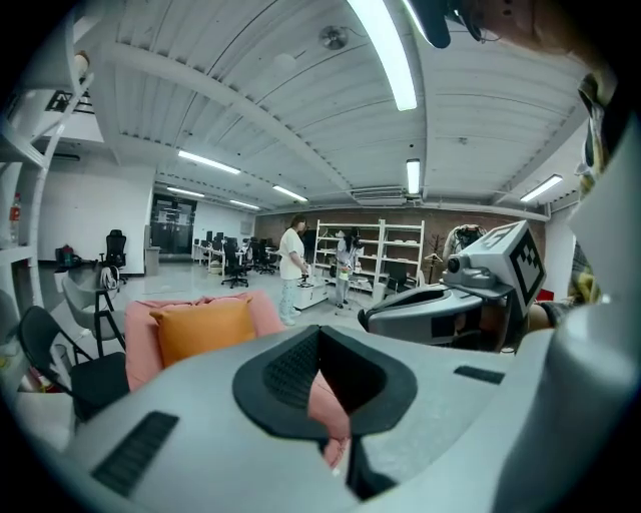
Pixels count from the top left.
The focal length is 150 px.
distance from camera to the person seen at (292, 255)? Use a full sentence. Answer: In this image, the depth of the person seen at (292, 255) is roughly 1.93 meters.
